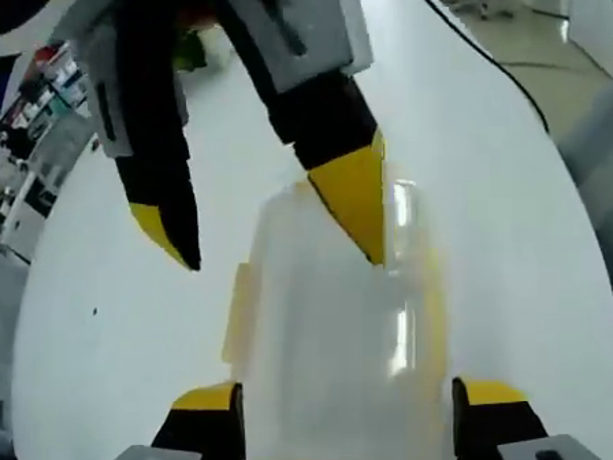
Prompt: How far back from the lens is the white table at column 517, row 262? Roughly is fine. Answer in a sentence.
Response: The depth is 18 cm.

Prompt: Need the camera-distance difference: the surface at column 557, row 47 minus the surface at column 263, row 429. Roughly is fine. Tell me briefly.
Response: 128 cm behind.

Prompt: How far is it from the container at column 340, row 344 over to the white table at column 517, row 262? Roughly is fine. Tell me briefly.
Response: Looks like 15 cm.

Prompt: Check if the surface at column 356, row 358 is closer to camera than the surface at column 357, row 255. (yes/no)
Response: yes

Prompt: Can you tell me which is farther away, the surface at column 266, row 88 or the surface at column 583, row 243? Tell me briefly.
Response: Probably the surface at column 583, row 243.

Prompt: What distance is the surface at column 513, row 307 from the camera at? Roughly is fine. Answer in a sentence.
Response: The camera is 16 cm from the surface at column 513, row 307.

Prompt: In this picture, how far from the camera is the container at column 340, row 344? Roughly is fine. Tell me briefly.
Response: Looks like 20 cm.

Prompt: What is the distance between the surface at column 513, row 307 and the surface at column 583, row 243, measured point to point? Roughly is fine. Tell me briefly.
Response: Approximately 9 cm.

